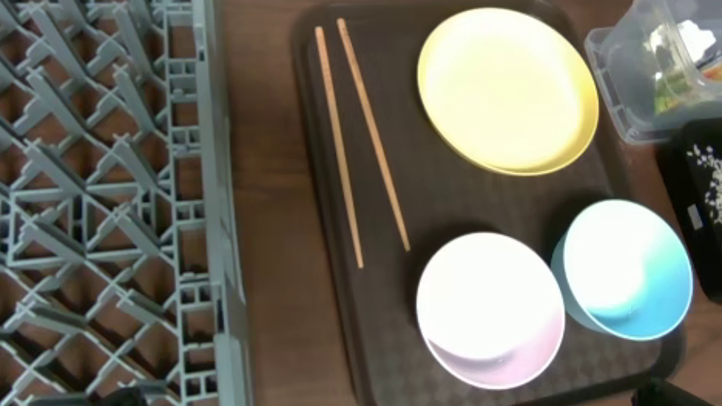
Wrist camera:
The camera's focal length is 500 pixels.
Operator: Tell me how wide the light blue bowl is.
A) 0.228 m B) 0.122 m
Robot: B)
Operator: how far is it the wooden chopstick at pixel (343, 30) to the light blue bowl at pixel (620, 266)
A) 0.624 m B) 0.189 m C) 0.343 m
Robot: C)
